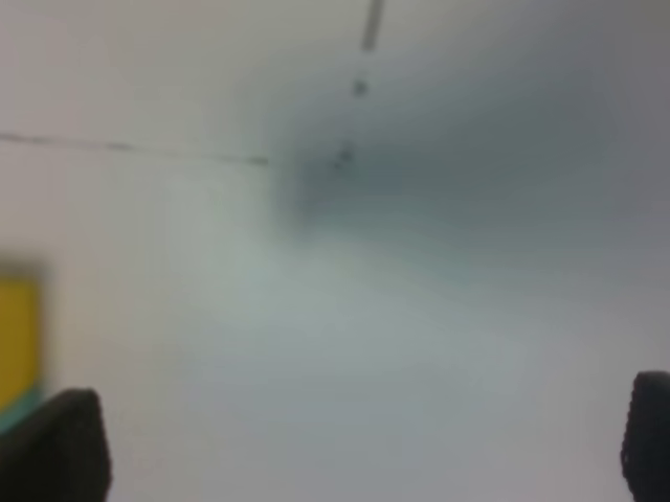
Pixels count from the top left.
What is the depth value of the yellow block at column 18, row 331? 22.4 cm
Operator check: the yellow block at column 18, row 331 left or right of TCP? left
